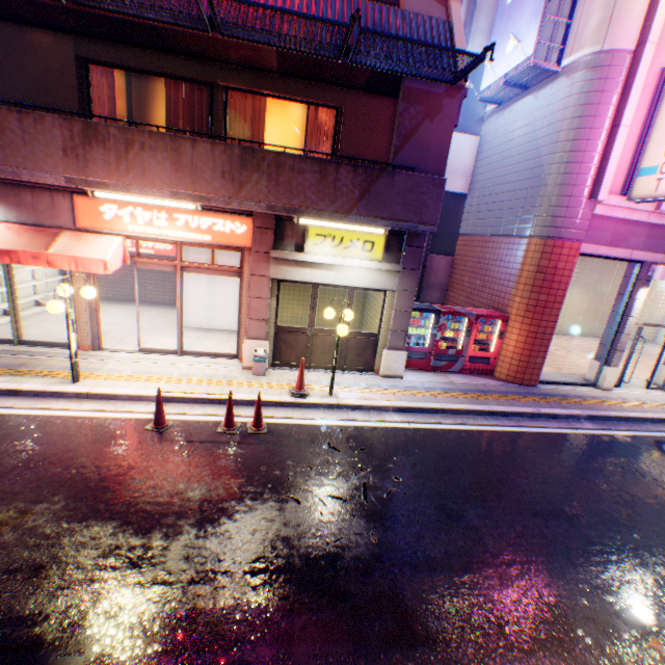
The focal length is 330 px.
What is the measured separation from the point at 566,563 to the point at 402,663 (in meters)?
2.95

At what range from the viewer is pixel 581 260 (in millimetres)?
17828

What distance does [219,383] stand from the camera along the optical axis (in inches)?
325

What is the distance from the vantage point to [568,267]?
379 inches

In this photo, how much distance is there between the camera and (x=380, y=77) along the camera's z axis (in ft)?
23.9

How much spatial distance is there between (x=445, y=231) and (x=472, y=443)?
1071 centimetres

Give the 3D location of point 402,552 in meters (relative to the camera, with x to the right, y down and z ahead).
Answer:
(0.97, 3.03, 4.59)

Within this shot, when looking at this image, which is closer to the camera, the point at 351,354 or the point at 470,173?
the point at 351,354

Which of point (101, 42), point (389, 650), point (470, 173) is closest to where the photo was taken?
point (389, 650)

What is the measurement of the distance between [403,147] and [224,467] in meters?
7.54

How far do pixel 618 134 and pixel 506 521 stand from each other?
31.8ft

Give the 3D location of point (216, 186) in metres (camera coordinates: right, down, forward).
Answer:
(-2.47, -3.11, 7.08)

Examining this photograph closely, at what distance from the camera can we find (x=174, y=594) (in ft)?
12.2

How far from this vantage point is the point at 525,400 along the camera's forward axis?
376 inches

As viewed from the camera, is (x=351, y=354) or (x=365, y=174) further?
(x=351, y=354)

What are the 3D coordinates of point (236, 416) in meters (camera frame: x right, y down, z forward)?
(-2.13, 1.85, 7.35)

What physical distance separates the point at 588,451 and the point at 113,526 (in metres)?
9.44

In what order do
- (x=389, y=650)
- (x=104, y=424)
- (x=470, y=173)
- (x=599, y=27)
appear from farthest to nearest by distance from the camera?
(x=470, y=173) → (x=599, y=27) → (x=104, y=424) → (x=389, y=650)

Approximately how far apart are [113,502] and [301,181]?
22.1 ft

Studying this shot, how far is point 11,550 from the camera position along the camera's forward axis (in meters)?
3.98

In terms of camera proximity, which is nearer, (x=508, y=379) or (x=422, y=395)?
(x=422, y=395)

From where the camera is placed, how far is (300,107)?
8.56 meters

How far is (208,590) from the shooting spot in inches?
150
